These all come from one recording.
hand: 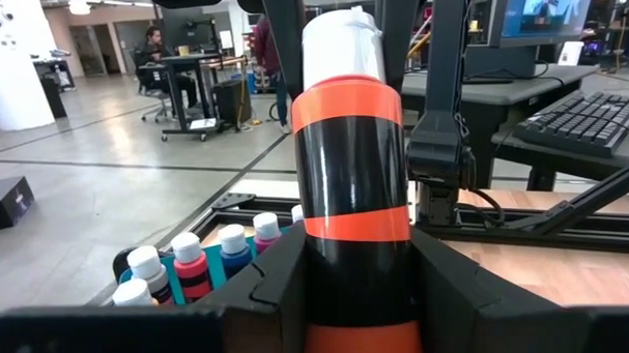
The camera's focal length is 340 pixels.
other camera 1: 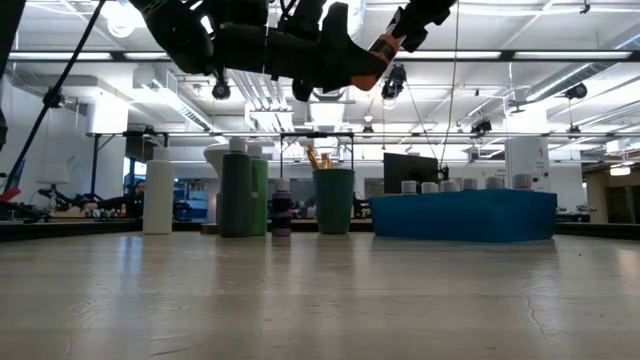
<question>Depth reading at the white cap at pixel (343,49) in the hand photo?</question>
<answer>roughly 0.09 m</answer>
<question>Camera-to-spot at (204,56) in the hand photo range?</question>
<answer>roughly 3.75 m</answer>
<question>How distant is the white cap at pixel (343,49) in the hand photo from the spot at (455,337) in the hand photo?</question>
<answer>roughly 0.08 m</answer>
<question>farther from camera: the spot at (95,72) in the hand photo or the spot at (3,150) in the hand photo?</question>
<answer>the spot at (95,72) in the hand photo</answer>
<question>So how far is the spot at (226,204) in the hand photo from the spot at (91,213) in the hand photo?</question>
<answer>roughly 2.42 m</answer>
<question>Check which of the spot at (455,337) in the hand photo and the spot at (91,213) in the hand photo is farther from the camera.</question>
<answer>the spot at (91,213) in the hand photo</answer>
